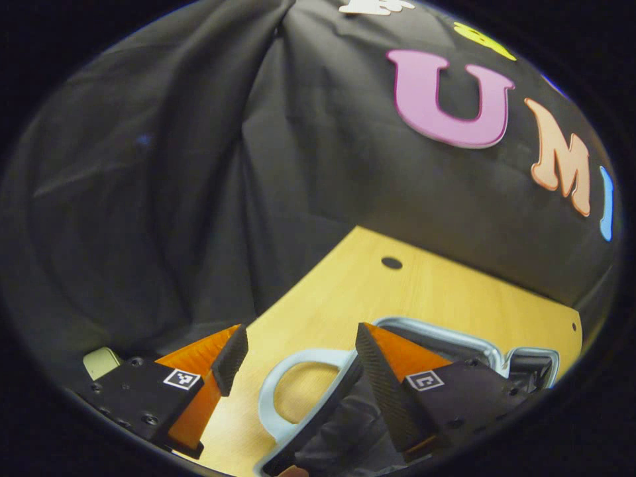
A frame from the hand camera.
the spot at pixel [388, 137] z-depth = 17.3 inches
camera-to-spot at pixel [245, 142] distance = 20.7 inches
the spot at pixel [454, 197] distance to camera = 17.0 inches
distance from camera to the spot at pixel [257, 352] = 8.7 inches
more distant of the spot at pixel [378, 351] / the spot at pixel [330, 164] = The spot at pixel [330, 164]
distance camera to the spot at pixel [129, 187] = 12.7 inches
